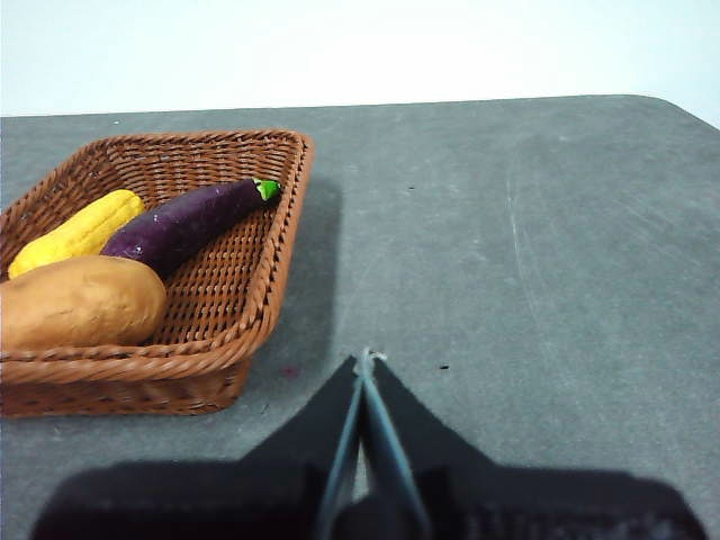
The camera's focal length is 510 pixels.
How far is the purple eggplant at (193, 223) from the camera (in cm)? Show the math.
True size: about 3.8 cm
Opposite edges: (175, 198), (208, 242)
Size in pixels = sqrt((208 - 175)^2 + (242 - 198)^2) = 55 px
Distance from the camera = focal length * true size / size in pixels = 510 * 3.8 / 55 = 35.2 cm
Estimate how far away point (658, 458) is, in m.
0.242
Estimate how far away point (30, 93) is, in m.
0.691
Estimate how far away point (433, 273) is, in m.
0.372
